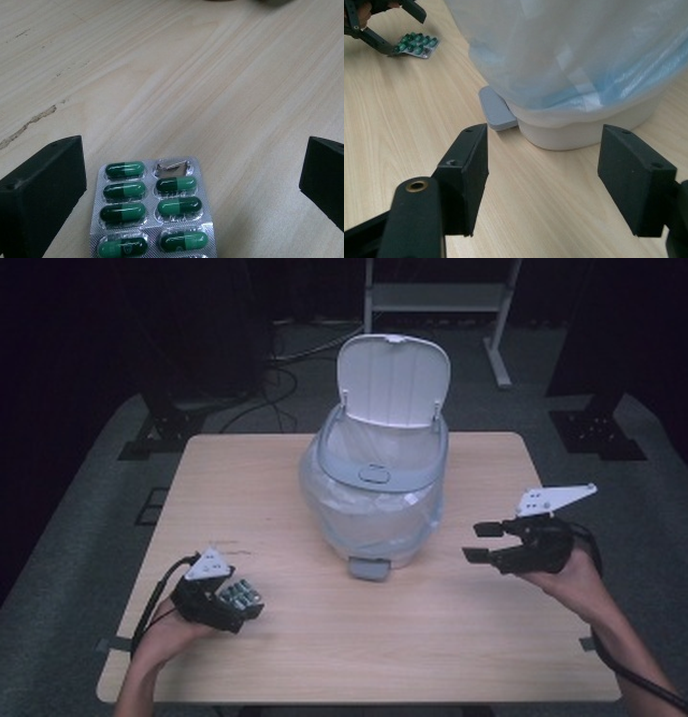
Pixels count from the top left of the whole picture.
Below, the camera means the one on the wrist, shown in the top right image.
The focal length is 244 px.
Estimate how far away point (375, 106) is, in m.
0.347
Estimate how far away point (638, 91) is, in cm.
17.6
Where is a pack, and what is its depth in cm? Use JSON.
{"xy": [416, 45], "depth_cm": 41.6}
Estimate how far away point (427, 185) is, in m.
0.066
